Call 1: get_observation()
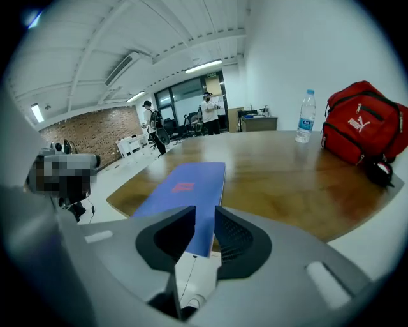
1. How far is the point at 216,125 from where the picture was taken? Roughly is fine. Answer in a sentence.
The range from the camera to the point at 216,125 is 104 inches.
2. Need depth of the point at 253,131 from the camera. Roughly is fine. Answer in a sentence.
The distance from the camera to the point at 253,131 comes out to 53 inches.
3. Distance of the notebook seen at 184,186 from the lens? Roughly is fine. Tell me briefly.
The notebook seen at 184,186 sits 8 inches from the camera.
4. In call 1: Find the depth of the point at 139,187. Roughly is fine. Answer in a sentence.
Seen from the camera, the point at 139,187 lies at a depth of 9 inches.
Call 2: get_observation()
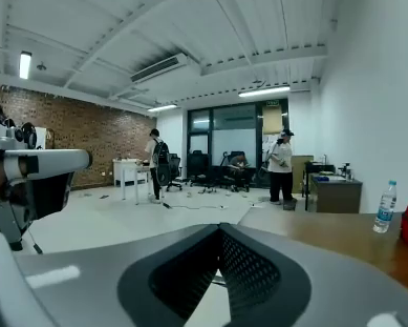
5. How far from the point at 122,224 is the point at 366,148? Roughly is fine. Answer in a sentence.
The point at 366,148 and the point at 122,224 sit about 127 inches from each other.
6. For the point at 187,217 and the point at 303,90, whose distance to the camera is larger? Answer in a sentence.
Of the point at 187,217 and the point at 303,90, the one sitting further away is the point at 303,90.
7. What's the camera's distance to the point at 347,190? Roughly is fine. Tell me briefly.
The depth at the point at 347,190 is 49 inches.
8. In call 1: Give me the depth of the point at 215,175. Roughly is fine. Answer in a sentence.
Measured from the camera, the point at 215,175 is 9 inches away.
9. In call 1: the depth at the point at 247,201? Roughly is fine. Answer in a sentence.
From the lens, the point at 247,201 is about 6 inches away.
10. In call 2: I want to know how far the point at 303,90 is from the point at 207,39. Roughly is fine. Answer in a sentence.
The distance from the point at 303,90 to the point at 207,39 is 109 inches.
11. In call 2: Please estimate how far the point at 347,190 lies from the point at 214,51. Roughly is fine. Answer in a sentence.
The point at 214,51 lies at a distance from the point at 347,190 of about 117 inches.
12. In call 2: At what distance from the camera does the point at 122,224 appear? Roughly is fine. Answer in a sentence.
As far as I can tell, the point at 122,224 is 90 inches from the camera.
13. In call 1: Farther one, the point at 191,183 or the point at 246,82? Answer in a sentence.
Of the pair the point at 191,183 and the point at 246,82, the one farther out is the point at 246,82.
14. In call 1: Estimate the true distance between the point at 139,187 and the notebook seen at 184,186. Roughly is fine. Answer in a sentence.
In the real scene, the point at 139,187 and the notebook seen at 184,186 are separated by 5 inches, point to point.
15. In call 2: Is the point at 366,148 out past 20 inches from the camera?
Yes
